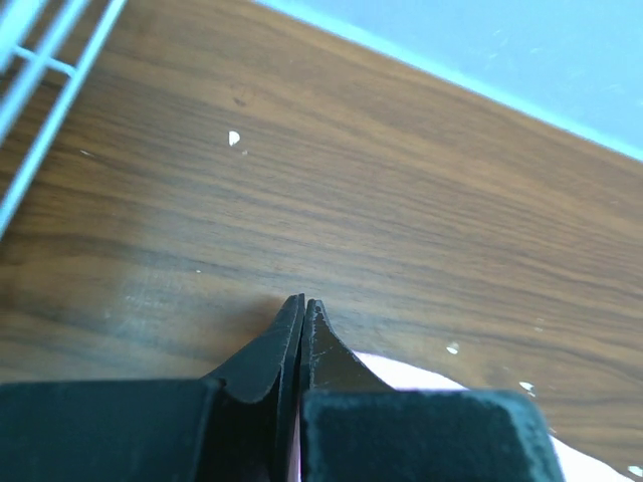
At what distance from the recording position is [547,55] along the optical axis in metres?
0.202

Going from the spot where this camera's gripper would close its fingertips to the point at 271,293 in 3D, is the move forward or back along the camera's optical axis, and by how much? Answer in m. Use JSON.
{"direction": "forward", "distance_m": 0.028}

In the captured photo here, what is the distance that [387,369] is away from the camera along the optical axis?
18.4cm

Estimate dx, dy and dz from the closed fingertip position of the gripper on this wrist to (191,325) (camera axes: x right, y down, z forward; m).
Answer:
(-0.049, 0.010, 0.016)

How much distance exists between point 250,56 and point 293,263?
0.107m

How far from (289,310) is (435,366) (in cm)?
9.9

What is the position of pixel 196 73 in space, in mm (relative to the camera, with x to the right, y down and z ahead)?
(-63, -82, 186)

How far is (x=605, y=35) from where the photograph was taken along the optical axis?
0.184 m

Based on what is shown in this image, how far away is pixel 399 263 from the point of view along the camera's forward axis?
0.197 metres

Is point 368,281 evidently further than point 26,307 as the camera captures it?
Yes

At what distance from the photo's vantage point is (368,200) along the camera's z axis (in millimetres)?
199

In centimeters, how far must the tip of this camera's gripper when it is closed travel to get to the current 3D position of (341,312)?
3.9

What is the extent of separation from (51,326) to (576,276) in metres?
0.264

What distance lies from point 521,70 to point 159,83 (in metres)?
0.191

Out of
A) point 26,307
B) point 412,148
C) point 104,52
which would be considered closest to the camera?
point 26,307

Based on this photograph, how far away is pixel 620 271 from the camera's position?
238 mm

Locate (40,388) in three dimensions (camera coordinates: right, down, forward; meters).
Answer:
(-0.025, 0.012, 0.033)

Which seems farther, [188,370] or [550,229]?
[550,229]

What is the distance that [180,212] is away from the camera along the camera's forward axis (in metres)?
0.172

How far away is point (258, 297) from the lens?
174 mm

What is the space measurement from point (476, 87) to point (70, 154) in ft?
0.709

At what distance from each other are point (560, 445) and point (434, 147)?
0.562 ft

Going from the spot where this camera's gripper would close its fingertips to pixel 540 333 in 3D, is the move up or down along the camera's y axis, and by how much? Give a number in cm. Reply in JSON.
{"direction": "down", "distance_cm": 2.5}

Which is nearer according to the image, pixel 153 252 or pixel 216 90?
pixel 153 252

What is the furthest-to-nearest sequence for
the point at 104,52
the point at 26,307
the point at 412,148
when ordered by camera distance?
the point at 412,148 > the point at 104,52 > the point at 26,307

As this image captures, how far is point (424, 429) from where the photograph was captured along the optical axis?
0.031 m

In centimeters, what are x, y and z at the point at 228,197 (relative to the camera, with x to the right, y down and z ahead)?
(-4.6, -2.1, 17.9)
